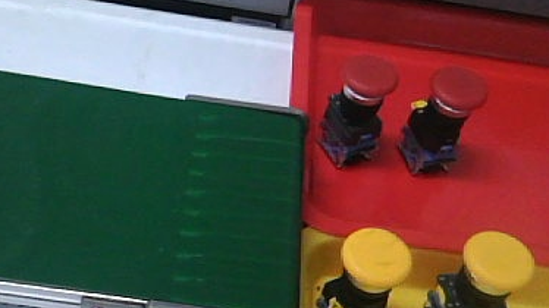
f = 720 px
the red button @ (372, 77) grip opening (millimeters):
35
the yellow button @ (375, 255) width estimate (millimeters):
37
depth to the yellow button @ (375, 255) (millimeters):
386
